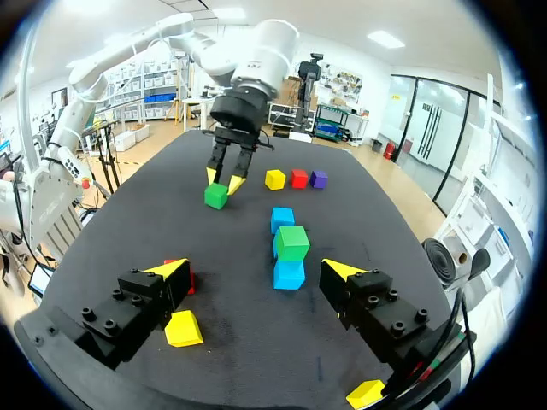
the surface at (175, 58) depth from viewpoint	9.5 ft
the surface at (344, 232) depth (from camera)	1.0 ft
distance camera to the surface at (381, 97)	11.2 ft
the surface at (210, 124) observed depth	11.1 ft
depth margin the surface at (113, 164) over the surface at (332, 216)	2.4 ft
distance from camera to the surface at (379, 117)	12.2 ft
